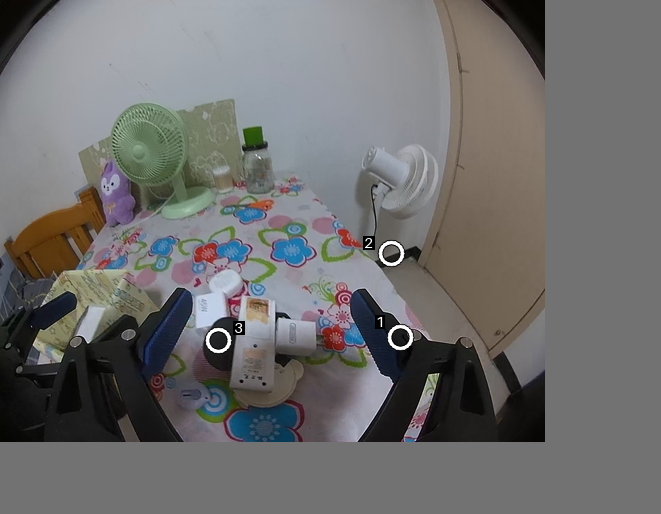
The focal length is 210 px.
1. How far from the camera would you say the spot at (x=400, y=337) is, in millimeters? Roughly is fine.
approx. 63 mm
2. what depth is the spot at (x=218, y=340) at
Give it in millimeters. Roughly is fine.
approx. 212 mm
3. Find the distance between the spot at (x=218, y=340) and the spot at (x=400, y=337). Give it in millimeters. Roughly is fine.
approx. 203 mm
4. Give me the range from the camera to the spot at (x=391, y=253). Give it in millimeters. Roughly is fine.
approx. 1159 mm
